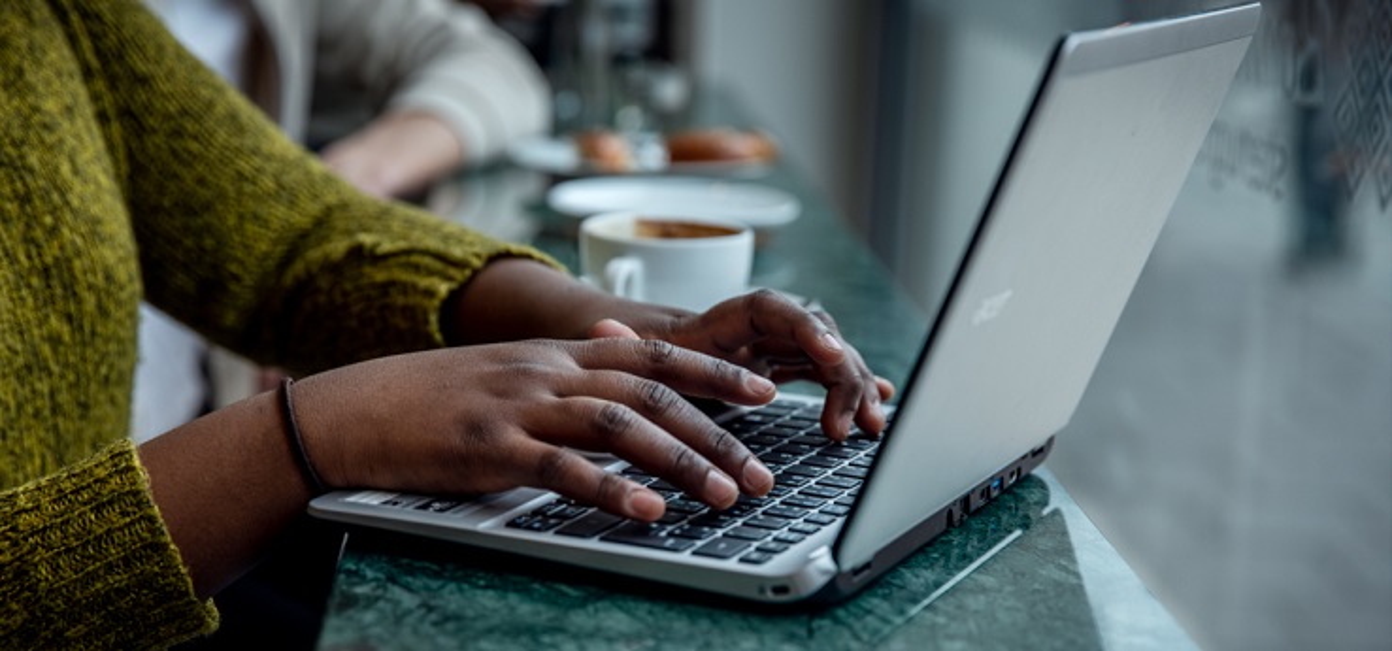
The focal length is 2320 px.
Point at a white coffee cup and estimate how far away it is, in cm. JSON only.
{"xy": [666, 257], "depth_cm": 126.7}
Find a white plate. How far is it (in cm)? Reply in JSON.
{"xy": [676, 199], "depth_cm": 162.4}
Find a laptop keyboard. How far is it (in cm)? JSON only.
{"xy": [749, 521], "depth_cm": 85.9}
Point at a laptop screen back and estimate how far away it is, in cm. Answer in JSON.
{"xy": [1051, 263], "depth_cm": 82.7}
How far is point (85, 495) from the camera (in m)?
0.881
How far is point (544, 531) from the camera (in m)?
0.862
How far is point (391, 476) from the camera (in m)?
0.904
